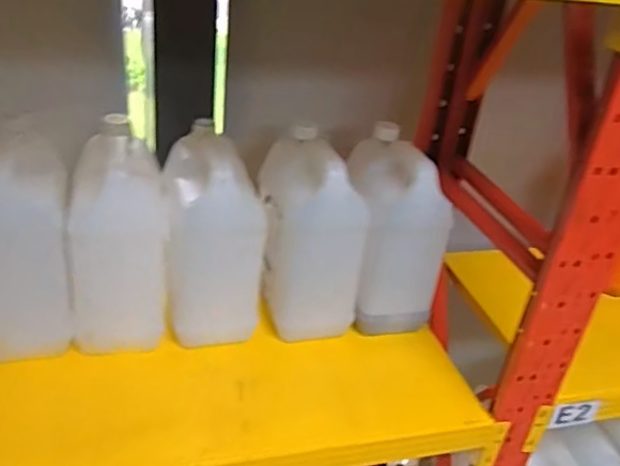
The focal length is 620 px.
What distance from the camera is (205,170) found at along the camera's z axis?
31.43 inches

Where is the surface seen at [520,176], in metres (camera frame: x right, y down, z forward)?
(0.469, -0.125, 1.375)

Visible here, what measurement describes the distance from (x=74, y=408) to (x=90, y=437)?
52 millimetres

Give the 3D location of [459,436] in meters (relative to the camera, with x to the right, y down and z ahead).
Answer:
(0.203, 0.278, 0.839)

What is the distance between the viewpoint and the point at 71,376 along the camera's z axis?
2.785ft

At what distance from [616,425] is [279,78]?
3.058 feet

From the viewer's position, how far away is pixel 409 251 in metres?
0.91

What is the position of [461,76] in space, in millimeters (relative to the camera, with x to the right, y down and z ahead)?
(246, -255, 1002)

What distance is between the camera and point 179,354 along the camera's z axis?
0.89m

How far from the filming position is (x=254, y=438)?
2.591 feet

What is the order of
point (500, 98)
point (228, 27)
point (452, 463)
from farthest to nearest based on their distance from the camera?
point (500, 98) > point (452, 463) > point (228, 27)

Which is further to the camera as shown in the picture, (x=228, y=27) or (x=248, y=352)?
(x=228, y=27)

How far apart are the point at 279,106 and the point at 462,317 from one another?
0.79m

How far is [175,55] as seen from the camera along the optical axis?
93.1 centimetres

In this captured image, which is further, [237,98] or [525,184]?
[525,184]

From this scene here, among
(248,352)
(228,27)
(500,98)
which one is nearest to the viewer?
(248,352)

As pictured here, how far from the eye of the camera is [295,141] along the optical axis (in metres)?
0.91

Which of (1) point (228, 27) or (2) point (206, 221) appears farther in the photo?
(1) point (228, 27)

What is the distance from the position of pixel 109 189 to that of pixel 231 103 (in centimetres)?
42.5

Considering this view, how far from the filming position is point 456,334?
1.57m

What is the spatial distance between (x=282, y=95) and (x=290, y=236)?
321mm

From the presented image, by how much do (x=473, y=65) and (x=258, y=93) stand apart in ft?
1.22

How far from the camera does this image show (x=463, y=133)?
1076 millimetres
